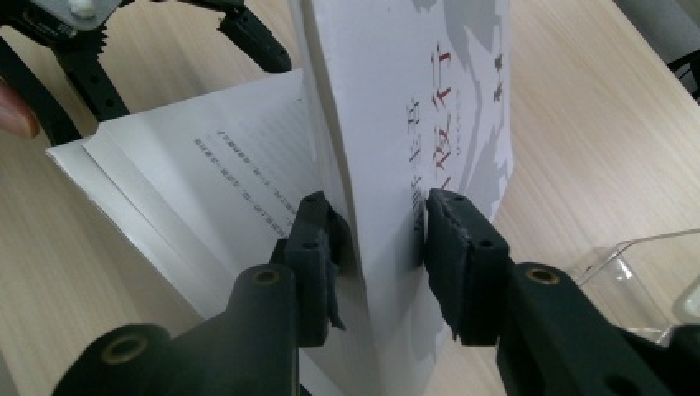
Query: I need to know which is nearer the camera, the point at <659, 127> or the point at <91, 169>.
Result: the point at <91, 169>
Query: I'd like the distance from the camera to the point at <519, 193>. Report lengths in cm.
Result: 28.9 centimetres
Query: What's the camera's distance to the point at <677, 137>? Report lengths in cm.
Result: 34.9 centimetres
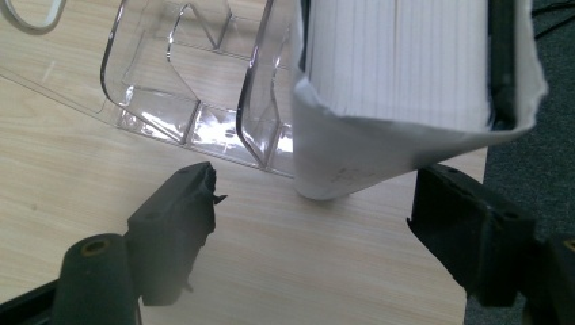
Query: I need to know which is nearer the camera, the point at <30, 198> or the point at <498, 252>.
Result: the point at <498, 252>
Query: I'd like the distance from the camera to the point at <475, 224>. Report lengths in cm.
Result: 7.0 centimetres
Query: What's the camera's distance to the point at <476, 234>? Report lengths in cm.
Result: 6.9 centimetres
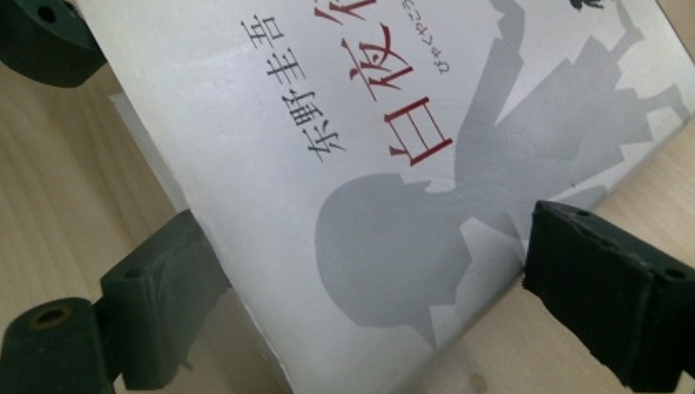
Query: I need to know which is nearer the camera, the point at <388, 200> or the point at <110, 82>.
Result: the point at <388, 200>
Query: I'd like the distance from the camera to the point at <534, 236>. Report lengths in cm.
Result: 8.3 centimetres
Query: What's the camera's distance to the point at <546, 127>? Report lengths in cm.
Result: 10.3 centimetres
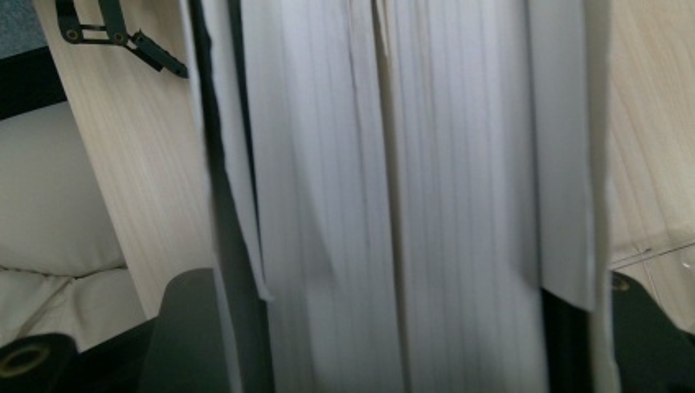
Query: I need to know which is nearer the camera, the point at <631, 31> or the point at <33, 100>.
Result: the point at <631, 31>
Query: I'd like the distance from the camera to the point at <31, 239>. Report lengths in cm.
Result: 33.4 centimetres
Query: What's the camera's distance to the point at <74, 95>? Report lengths in cm.
Result: 25.6 centimetres
